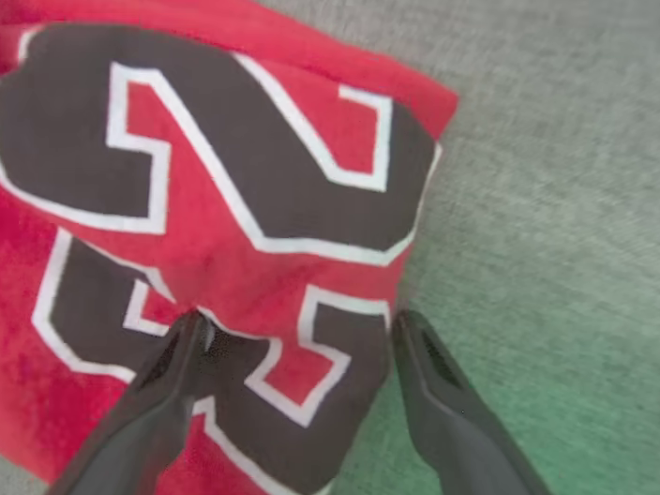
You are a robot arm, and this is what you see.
The surface at (504, 246) sits 10.1 cm from the camera.
The camera's distance to the surface at (521, 70) comes out to 10.2 cm.
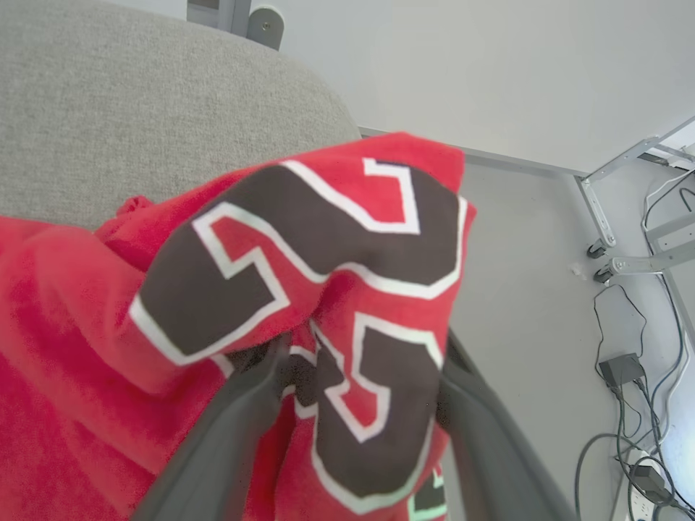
The surface at (266, 31) sits 45.4 cm from the camera.
The camera's distance to the surface at (145, 71) comes out to 23.5 cm.
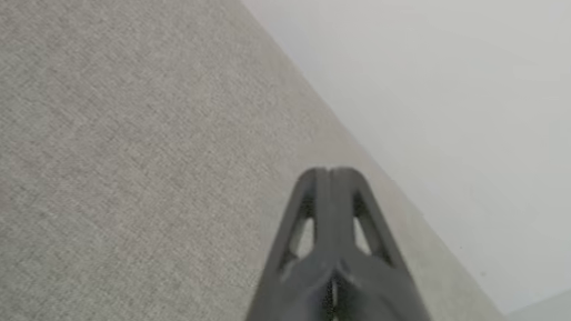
The surface at (101, 29) sits 28.0 cm from the camera.
The camera's distance to the surface at (528, 70) comes out to 60.8 cm.
